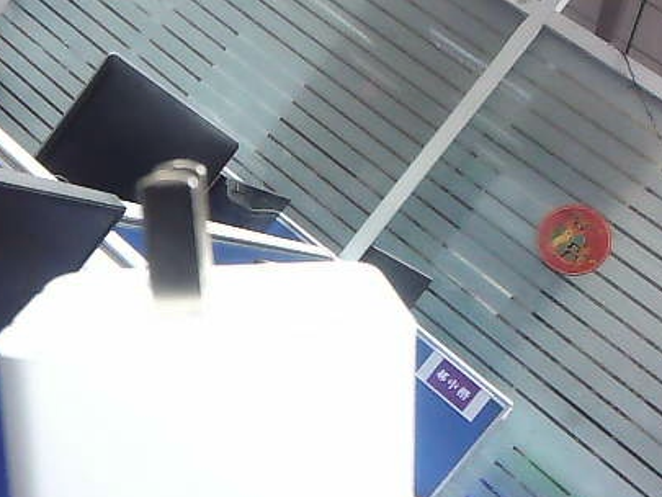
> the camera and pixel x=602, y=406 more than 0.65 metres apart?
yes
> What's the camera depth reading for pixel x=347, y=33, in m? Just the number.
1.87
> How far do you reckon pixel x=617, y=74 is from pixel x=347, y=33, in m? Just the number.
0.64
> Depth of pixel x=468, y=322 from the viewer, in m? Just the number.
1.70
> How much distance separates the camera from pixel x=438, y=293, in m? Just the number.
1.74
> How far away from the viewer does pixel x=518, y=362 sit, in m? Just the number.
1.66
